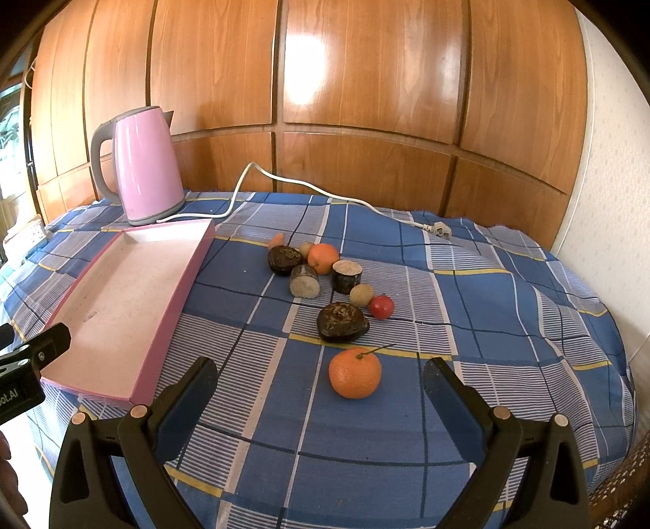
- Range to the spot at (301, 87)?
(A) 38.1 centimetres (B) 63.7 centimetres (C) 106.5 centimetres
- (A) 38.1 centimetres
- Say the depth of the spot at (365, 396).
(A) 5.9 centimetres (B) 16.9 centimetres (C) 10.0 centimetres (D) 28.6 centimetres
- (B) 16.9 centimetres
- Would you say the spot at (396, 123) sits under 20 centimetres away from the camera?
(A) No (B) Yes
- (A) No
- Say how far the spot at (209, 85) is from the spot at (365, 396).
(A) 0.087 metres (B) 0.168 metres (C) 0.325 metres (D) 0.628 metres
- (D) 0.628 metres
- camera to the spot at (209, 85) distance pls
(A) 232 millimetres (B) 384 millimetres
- (B) 384 millimetres
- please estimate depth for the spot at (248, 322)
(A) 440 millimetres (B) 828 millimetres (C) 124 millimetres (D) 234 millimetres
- (D) 234 millimetres
